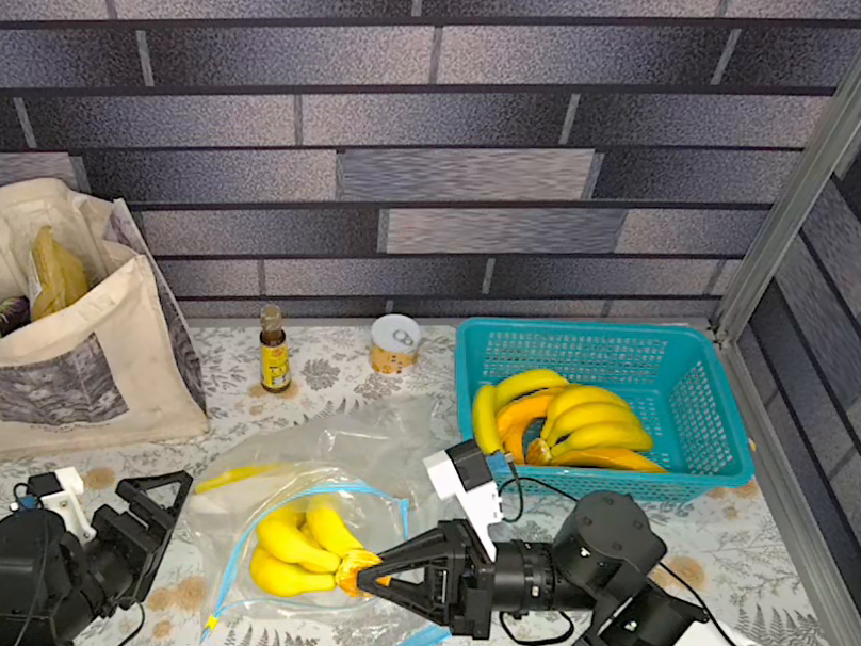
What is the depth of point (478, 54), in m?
0.951
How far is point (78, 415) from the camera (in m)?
0.996
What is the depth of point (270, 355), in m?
1.088
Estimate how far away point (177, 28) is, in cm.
91.7
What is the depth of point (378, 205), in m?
1.107
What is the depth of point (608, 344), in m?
1.212
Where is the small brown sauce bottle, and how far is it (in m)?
(275, 341), 1.081 m
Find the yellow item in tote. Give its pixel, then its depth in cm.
(64, 275), 96.9 cm
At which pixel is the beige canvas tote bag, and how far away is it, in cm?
(38, 320), 85.6 cm
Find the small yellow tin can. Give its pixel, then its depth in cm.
(393, 337), 113.7 cm
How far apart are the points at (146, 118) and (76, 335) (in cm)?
32.8
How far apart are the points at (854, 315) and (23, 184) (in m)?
1.096
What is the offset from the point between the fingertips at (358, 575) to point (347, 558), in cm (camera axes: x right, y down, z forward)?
-0.9, -1.5, -0.4
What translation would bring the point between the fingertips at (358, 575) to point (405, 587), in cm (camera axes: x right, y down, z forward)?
4.0, 1.4, 1.2
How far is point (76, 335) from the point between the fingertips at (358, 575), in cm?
43.4
